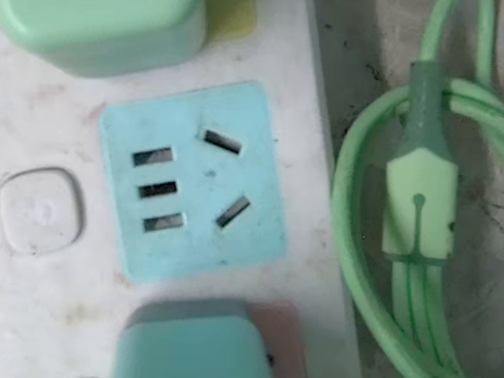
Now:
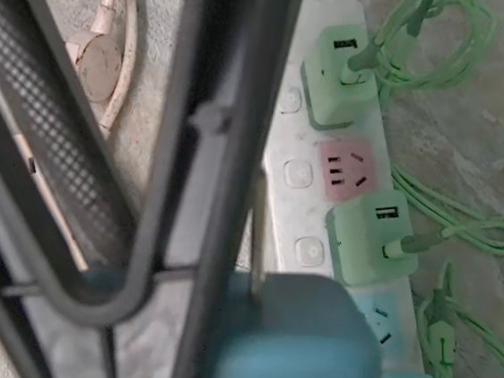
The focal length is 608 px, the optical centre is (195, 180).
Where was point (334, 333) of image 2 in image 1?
moved
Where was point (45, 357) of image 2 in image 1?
moved
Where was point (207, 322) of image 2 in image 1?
moved
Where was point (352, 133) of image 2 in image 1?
out of view
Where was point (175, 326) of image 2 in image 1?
moved
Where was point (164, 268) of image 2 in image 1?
moved
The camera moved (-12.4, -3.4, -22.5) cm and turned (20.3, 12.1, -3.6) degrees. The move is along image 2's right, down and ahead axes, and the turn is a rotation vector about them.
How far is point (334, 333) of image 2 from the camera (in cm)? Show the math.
Match in image 1: it moved, so can't triangulate
Depth by eye ≈ 6.7 cm
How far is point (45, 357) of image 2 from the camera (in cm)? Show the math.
Match in image 1: it moved, so can't triangulate
Depth by eye ≈ 6.2 cm
